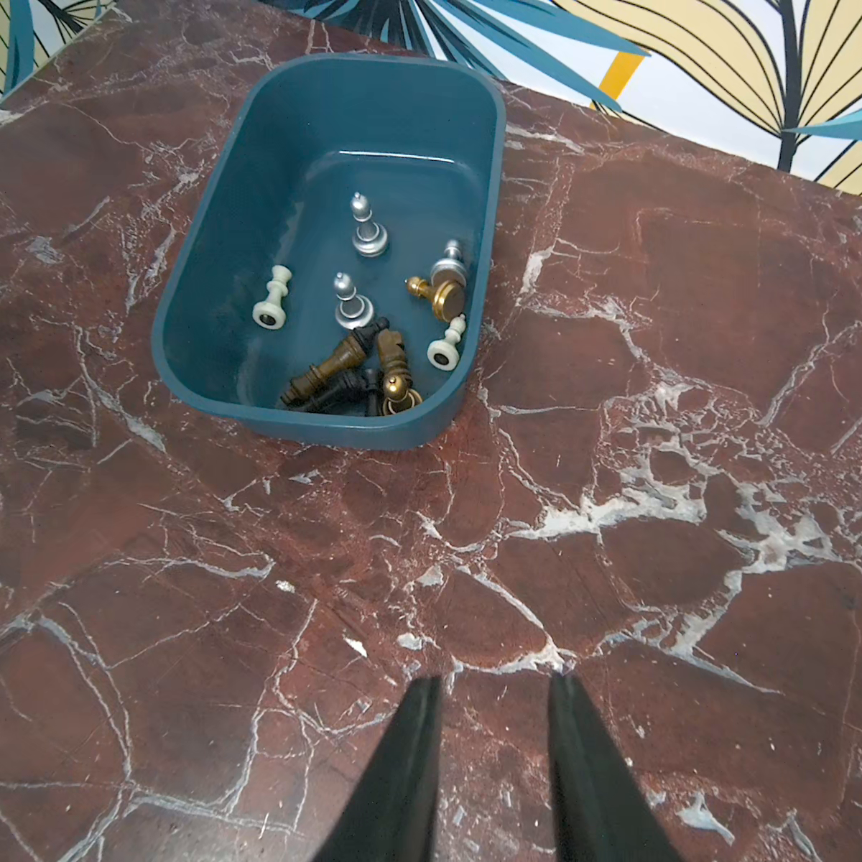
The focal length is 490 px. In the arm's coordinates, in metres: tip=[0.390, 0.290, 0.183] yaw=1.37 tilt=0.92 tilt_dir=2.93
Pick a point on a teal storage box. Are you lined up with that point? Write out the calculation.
Teal storage box: pixel (382, 127)
Where the gripper would land if it went straight down: (487, 686)
Gap right in the picture ≈ -0.082 m
Gap up in the picture ≈ 0.341 m
Picture right, in the arm's axes = (cos(yaw), sin(yaw)) = (cos(1.37), sin(1.37)) = (0.199, 0.980)
Picture up, in the arm's axes = (-sin(yaw), cos(yaw)) = (-0.980, 0.199)
Move = gap right × picture right + gap up × picture up = -0.082 × (0.199, 0.980) + 0.341 × (-0.980, 0.199) = (-0.350, -0.013) m
Target = tip + move = (0.390, 0.290) + (-0.350, -0.013) = (0.040, 0.277) m
Length of the move = √((-0.350)² + (-0.013)²) = 0.350 m
Lined up (within 0.02 m)? 0.350 ≥ 0.02, so no
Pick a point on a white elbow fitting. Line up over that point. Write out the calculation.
White elbow fitting: pixel (267, 312)
Where the gripper would land if it went straight down: (487, 686)
Gap right in the picture ≈ -0.141 m
Gap up in the picture ≈ 0.194 m
Picture right, in the arm's axes = (cos(yaw), sin(yaw)) = (cos(1.37), sin(1.37)) = (0.199, 0.980)
Picture up, in the arm's axes = (-sin(yaw), cos(yaw)) = (-0.980, 0.199)
Move = gap right × picture right + gap up × picture up = -0.141 × (0.199, 0.980) + 0.194 × (-0.980, 0.199) = (-0.218, -0.100) m
Target = tip + move = (0.390, 0.290) + (-0.218, -0.100) = (0.172, 0.190) m
Length of the move = √((-0.218)² + (-0.100)²) = 0.240 m
Lined up before moving (within 0.02 m)? 0.240 ≥ 0.02, so no
